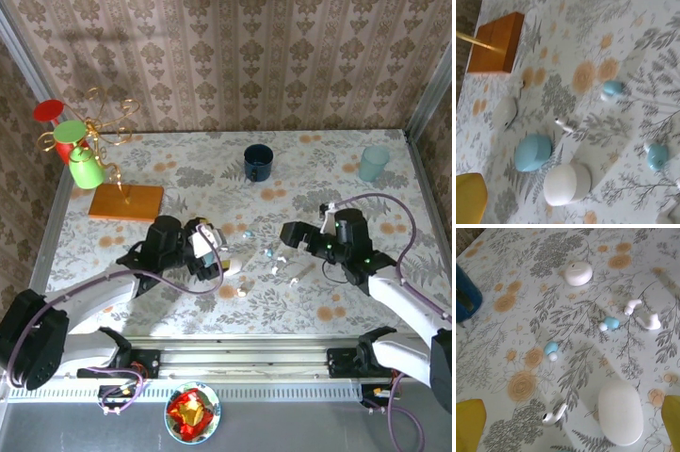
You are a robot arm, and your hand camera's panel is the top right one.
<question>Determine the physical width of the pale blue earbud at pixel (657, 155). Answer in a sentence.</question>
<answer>The pale blue earbud at pixel (657, 155) has a width of 1.9 cm.</answer>
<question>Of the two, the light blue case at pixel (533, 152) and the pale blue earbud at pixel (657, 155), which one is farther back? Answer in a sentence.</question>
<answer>Comparing the light blue case at pixel (533, 152) with the pale blue earbud at pixel (657, 155), the object at greater depth is the light blue case.</answer>
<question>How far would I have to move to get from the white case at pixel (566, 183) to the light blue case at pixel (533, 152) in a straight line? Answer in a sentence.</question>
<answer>As the crow flies, the white case at pixel (566, 183) to the light blue case at pixel (533, 152) is 7.3 cm.</answer>
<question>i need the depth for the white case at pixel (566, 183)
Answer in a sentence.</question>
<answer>The white case at pixel (566, 183) appears at a camera distance of 25.5 cm.</answer>
